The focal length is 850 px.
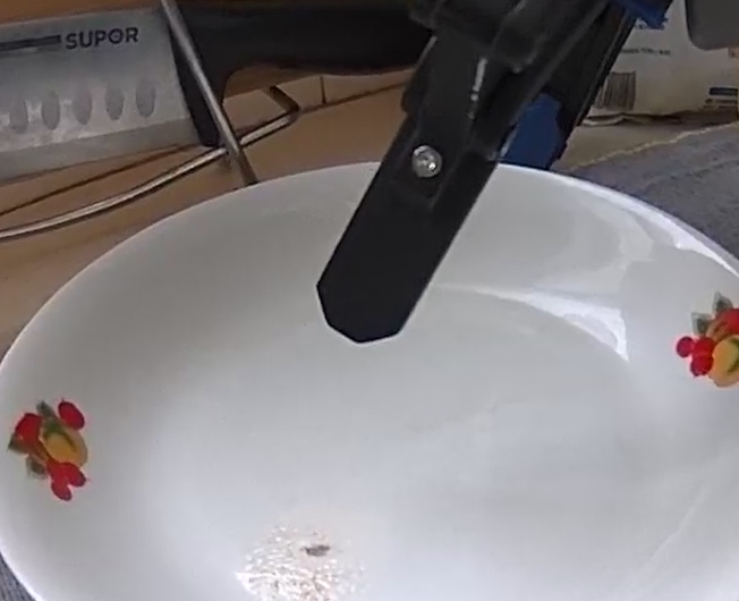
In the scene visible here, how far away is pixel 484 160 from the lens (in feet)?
0.461

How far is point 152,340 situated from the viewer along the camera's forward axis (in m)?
0.202

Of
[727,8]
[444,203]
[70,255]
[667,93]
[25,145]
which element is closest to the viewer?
[444,203]

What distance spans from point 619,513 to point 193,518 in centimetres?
8.6

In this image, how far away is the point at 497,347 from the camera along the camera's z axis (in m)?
0.208

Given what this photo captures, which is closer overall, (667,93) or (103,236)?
(103,236)

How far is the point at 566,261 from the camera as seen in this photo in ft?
0.707

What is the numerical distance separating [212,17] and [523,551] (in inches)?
7.04

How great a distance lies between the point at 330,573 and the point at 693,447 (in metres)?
0.079

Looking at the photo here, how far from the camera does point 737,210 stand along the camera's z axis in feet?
0.944

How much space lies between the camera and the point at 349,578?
0.153 m

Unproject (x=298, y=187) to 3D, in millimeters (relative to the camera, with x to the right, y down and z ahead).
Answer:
(-19, -31, 233)

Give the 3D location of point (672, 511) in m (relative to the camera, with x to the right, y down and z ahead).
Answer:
(0.060, 0.040, 0.156)

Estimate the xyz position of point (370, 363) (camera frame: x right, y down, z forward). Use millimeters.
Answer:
(0, 15, 206)

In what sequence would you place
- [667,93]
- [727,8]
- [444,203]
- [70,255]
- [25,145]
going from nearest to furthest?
[444,203] → [727,8] → [25,145] → [70,255] → [667,93]

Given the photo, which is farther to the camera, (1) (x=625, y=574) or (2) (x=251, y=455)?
(2) (x=251, y=455)

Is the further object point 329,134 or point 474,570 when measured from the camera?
point 329,134

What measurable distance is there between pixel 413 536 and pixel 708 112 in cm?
28.6

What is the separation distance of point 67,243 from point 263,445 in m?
0.150

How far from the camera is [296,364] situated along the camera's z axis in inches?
8.12

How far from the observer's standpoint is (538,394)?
19.4 centimetres

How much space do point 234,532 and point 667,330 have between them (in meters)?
0.108

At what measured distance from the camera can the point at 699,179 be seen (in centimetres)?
31.1
